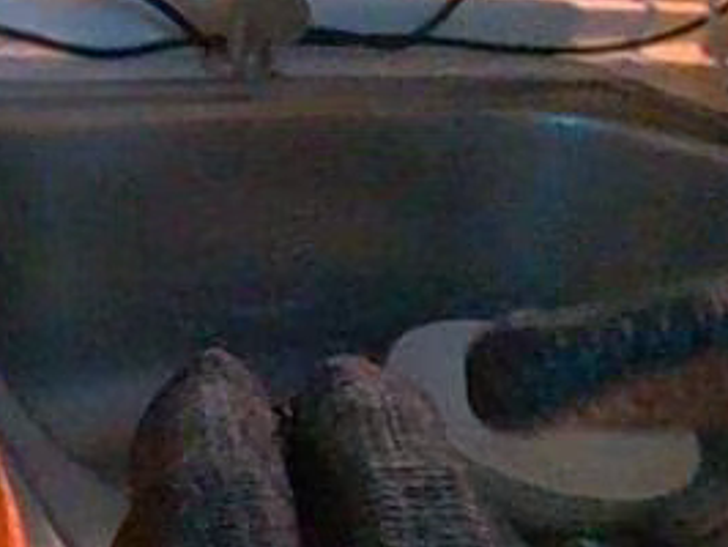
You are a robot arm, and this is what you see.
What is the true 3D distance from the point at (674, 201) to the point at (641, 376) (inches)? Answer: Just about 20.2 inches.
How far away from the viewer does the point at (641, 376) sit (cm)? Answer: Roughly 17.9 centimeters from the viewpoint.
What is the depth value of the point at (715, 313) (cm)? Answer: The camera is 17.8 centimeters from the point at (715, 313).
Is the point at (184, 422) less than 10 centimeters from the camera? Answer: yes
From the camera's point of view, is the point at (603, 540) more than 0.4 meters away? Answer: yes
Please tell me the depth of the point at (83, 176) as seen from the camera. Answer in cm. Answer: It's 52.3 centimeters away.
